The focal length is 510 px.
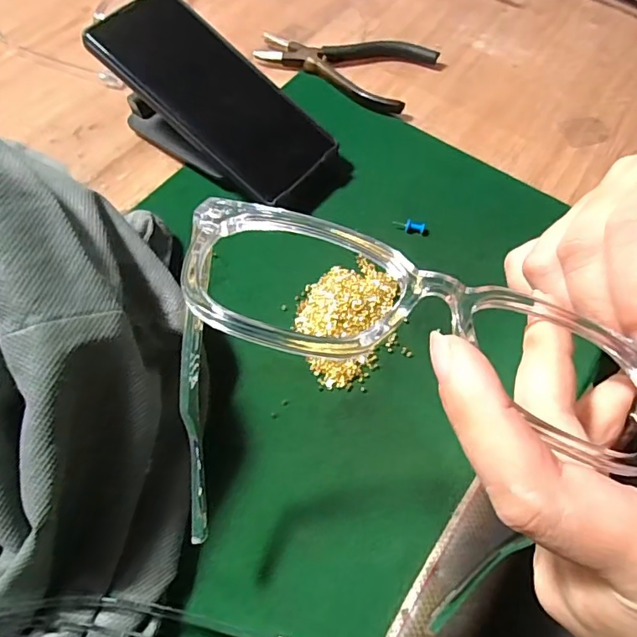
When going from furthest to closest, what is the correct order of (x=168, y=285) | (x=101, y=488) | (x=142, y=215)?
(x=142, y=215) → (x=168, y=285) → (x=101, y=488)

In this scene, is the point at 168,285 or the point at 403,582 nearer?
the point at 403,582

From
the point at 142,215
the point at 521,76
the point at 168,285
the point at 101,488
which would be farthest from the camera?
the point at 521,76

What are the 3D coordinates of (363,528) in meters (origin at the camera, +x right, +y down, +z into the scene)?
(0.024, 0.109, 0.265)

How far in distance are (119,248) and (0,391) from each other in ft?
0.326

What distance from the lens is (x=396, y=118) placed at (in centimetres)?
39.5

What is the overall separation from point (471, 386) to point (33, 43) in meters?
0.492

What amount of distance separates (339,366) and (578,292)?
0.167m

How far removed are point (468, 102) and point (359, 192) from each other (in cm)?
13.2

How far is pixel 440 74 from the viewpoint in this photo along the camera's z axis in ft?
1.390

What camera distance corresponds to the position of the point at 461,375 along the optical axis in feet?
0.374

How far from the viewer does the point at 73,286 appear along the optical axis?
21.6 cm

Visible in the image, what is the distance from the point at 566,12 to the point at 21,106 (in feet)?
1.577

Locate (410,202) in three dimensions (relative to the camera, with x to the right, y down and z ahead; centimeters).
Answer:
(6.7, -8.4, 36.6)

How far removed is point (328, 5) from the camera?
473 millimetres

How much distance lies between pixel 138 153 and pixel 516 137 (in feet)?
0.943

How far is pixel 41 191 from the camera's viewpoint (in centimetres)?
23.8

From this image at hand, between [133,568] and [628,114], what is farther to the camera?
[628,114]

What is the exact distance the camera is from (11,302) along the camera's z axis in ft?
0.663

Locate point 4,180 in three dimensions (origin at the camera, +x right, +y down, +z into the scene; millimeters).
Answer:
(-128, -57, 221)

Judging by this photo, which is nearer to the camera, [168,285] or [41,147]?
[168,285]

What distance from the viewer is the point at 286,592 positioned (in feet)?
0.826

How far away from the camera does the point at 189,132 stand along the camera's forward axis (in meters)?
0.340
